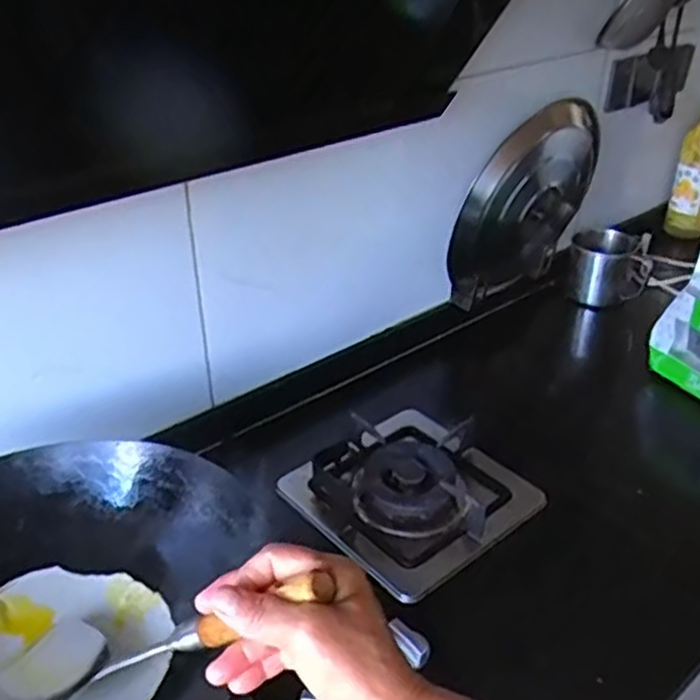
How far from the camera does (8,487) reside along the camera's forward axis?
0.710m

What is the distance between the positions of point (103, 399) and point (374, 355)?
48.5 cm

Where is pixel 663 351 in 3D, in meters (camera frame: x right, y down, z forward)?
(0.458, 0.002, 1.080)

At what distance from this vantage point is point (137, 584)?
692 mm

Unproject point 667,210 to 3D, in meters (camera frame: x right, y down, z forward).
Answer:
(0.644, -0.282, 1.500)

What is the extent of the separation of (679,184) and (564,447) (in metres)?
0.561

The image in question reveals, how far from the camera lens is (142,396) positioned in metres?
0.877

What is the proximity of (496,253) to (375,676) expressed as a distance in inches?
34.88

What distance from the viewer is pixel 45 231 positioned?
2.453 feet

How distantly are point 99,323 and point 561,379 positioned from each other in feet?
2.811

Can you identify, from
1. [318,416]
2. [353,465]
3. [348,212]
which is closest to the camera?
[353,465]

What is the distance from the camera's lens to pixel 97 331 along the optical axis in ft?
2.688

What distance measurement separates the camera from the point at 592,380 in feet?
4.401

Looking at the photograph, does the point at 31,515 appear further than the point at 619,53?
No

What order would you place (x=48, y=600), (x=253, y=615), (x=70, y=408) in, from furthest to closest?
1. (x=70, y=408)
2. (x=48, y=600)
3. (x=253, y=615)

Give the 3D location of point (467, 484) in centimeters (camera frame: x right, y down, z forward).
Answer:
(14.5, 16.6, 91.2)

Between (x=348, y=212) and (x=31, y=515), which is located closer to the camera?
(x=31, y=515)

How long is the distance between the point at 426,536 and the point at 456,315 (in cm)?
47.9

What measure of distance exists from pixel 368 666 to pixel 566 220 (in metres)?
1.020

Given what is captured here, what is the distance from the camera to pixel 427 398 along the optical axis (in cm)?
139.5

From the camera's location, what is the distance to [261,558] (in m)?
0.414

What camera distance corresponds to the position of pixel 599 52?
3.590 feet
